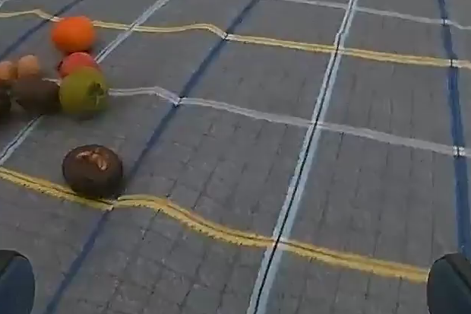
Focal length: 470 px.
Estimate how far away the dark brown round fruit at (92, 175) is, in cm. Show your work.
Real span ≈ 3.4 cm
Edges: (92, 145), (92, 198)
Span in pixels = 198 − 145 = 53 px
Depth = focal length × real span ÷ span in pixels = 470 × 3.4 ÷ 53 = 30.2 cm
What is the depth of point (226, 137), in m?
0.34
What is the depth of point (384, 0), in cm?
53.1
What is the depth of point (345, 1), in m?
0.53
